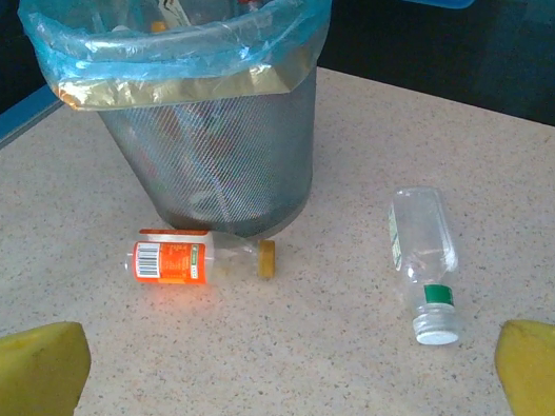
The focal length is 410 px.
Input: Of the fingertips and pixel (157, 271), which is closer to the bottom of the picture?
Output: the fingertips
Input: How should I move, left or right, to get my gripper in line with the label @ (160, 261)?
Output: left
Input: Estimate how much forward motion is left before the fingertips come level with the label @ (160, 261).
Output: roughly 0.279 metres
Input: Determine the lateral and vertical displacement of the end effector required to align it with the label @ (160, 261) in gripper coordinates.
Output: left 0.131 metres, down 0.182 metres
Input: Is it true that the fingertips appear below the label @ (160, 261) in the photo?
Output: yes
